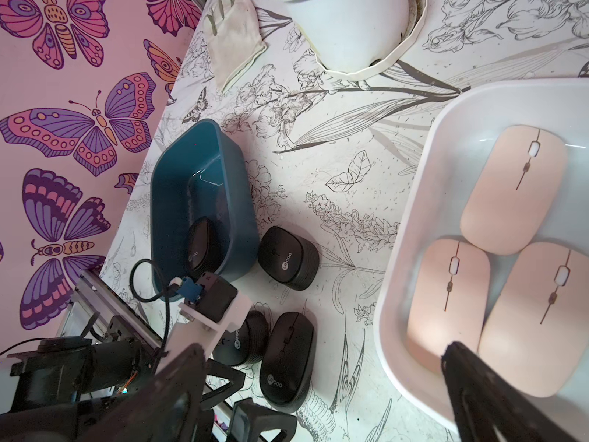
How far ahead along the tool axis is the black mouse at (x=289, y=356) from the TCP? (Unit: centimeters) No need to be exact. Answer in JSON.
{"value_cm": 12}
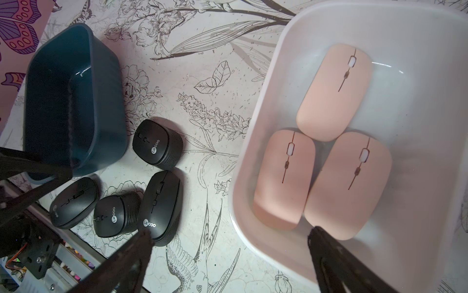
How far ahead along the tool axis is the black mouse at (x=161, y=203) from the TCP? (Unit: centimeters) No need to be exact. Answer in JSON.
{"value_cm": 11}
